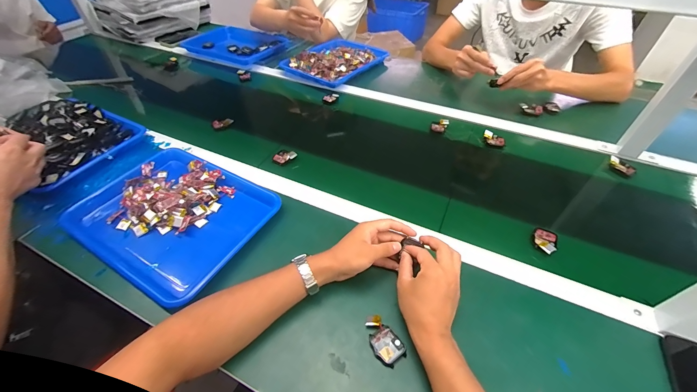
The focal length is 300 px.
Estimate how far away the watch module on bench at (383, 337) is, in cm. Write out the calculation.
Opposite edges: (368, 316), (403, 356)
Real size ≈ 7.3 cm
Size in the image = sqrt((403 - 368)^2 + (356 - 316)^2) = 53 px
Depth = focal length * real size / size in the image = 300 * 7.3 / 53 = 41.3 cm
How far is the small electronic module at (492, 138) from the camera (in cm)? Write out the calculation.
Opposite edges: (483, 134), (505, 146)
Real size ≈ 6.0 cm
Size in the image = sqrt((505 - 483)^2 + (146 - 134)^2) = 25 px
Depth = focal length * real size / size in the image = 300 * 6.0 / 25 = 72.0 cm
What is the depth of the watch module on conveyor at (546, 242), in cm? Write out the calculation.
Opposite edges: (548, 230), (548, 254)
Real size ≈ 4.3 cm
Size in the image = 254 - 230 = 24 px
Depth = focal length * real size / size in the image = 300 * 4.3 / 24 = 53.8 cm
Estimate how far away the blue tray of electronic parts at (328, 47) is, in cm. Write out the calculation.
Opposite edges: (278, 66), (389, 54)
Real size ≈ 38.0 cm
Size in the image = sqrt((389 - 278)^2 + (66 - 54)^2) = 112 px
Depth = focal length * real size / size in the image = 300 * 38.0 / 112 = 101.8 cm
